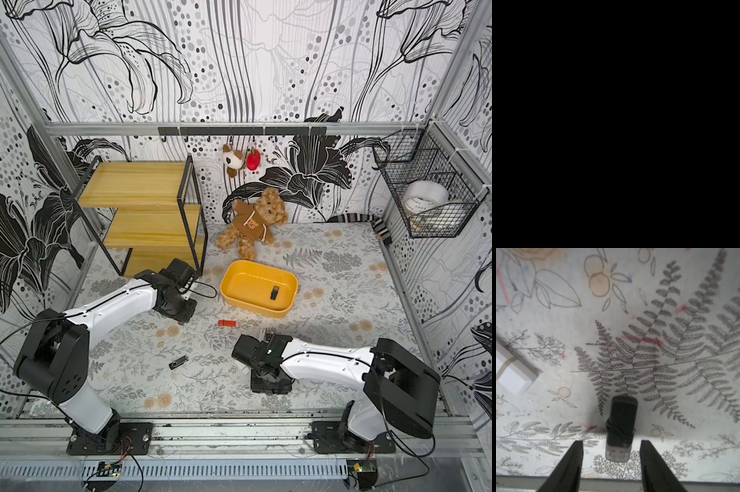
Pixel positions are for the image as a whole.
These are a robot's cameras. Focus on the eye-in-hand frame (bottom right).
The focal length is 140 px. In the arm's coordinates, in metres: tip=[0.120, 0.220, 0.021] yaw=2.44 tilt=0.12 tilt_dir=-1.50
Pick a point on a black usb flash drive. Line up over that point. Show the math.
Black usb flash drive: at (621, 417)
Spot straight below the gripper: (612, 441)
Offset right in the picture ≈ 0.007 m
Offset up in the picture ≈ 0.020 m
Picture right, in the arm's axes = (cos(yaw), sin(yaw)) = (cos(2.44), sin(2.44)) = (-0.764, 0.645)
Picture up, in the arm's axes = (-sin(yaw), cos(yaw)) = (-0.645, -0.764)
Move = offset right × picture right + offset up × picture up = 0.007 × (-0.764, 0.645) + 0.020 × (-0.645, -0.764) = (-0.018, -0.011) m
Target = tip + move = (0.120, 0.220) + (-0.018, -0.011) = (0.102, 0.209) m
Distance to move = √((-0.018)² + (-0.011)²) = 0.021 m
Lined up to begin with (within 0.02 m)? 0.021 ≥ 0.02, so no
